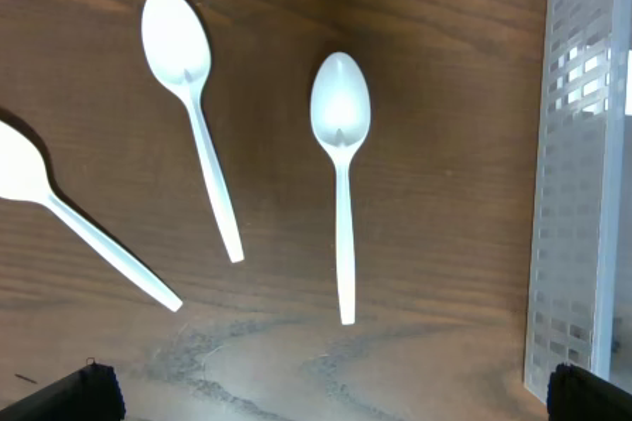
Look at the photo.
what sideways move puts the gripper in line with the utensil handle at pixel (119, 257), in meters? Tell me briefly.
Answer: Just about 0.13 m left.
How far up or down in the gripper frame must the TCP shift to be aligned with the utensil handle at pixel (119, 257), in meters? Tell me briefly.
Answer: Shift 0.07 m down.
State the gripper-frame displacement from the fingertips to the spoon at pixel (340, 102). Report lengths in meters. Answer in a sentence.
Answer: The spoon at pixel (340, 102) is 0.01 m right, 0.02 m up and 0.22 m forward.
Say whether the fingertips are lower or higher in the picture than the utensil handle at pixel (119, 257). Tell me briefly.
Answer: The fingertips are lower in the picture.
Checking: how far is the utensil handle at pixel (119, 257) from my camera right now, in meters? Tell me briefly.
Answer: Depth: 0.28 m.
